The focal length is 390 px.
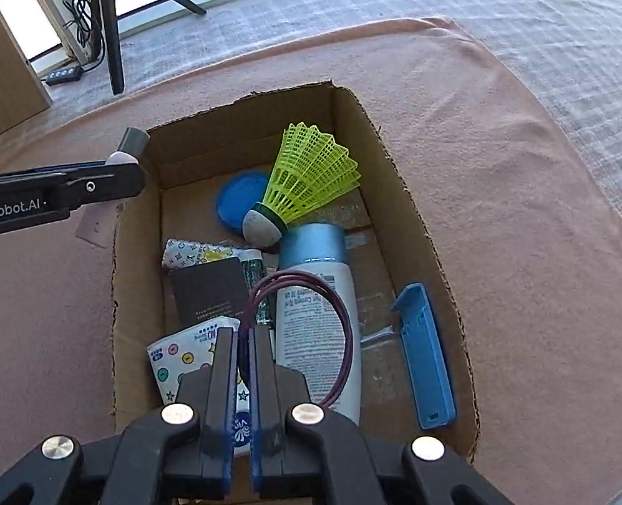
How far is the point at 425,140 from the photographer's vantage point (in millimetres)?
309

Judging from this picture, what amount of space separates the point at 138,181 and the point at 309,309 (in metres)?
0.117

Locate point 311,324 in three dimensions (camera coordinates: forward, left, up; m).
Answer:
(0.207, -0.001, -0.039)

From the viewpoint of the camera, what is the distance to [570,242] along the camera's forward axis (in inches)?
10.03

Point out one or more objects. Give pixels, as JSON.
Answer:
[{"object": "maroon hair tie", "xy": [328, 312]}]

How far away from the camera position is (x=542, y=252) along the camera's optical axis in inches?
9.98

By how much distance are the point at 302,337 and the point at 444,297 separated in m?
0.078

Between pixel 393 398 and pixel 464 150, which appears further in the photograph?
pixel 464 150

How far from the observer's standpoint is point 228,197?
270 millimetres

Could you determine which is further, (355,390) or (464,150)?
(464,150)

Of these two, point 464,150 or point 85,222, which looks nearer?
point 85,222

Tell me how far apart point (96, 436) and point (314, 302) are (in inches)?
6.91

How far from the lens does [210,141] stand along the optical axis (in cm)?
27.6

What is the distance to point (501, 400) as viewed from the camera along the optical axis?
0.210 meters

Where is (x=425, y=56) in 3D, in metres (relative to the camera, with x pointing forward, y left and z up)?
(0.366, -0.131, 0.207)

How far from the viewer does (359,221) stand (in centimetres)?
26.9

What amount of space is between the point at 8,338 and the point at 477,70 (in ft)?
1.710

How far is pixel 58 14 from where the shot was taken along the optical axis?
0.361 metres
